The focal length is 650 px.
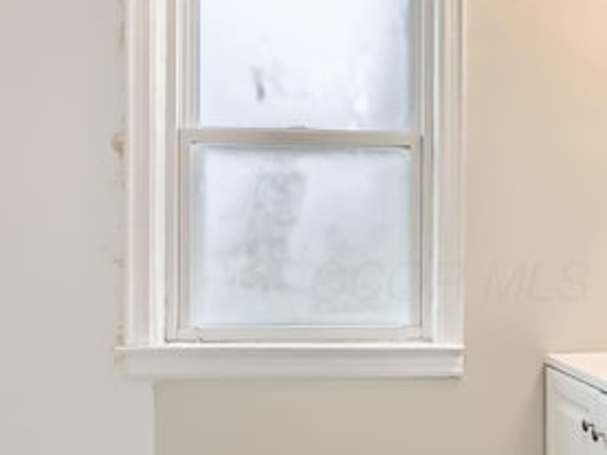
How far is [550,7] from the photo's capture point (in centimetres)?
177

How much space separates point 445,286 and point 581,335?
0.42m

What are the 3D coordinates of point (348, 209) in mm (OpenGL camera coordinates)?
(139, 48, -1896)

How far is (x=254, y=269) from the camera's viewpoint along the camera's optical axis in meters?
1.92

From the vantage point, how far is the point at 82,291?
6.13 ft

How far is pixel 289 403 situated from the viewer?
178cm

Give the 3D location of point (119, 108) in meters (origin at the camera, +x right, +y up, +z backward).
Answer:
(-0.45, 0.30, -1.88)

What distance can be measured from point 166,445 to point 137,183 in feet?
2.28

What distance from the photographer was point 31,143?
1.91 metres

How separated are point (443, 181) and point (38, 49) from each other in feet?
3.60

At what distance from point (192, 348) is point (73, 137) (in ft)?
2.07

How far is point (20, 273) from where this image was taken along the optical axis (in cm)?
189

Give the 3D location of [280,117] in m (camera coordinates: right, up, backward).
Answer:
(-0.05, 0.31, -1.94)

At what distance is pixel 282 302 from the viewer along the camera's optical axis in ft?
6.24

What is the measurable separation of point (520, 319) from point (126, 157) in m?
1.13

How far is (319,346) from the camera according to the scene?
1.76 m

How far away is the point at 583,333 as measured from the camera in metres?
1.71

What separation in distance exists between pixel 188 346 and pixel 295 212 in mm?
467
